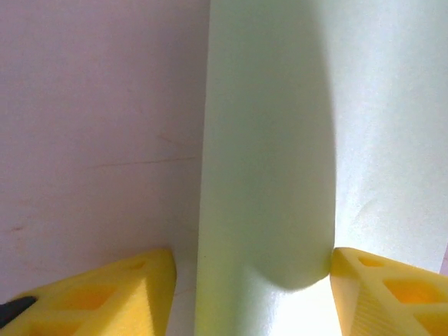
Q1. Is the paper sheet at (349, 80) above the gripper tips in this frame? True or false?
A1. True.

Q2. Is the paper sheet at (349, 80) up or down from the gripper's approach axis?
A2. Up.

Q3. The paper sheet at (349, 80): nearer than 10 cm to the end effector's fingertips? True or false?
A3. True.

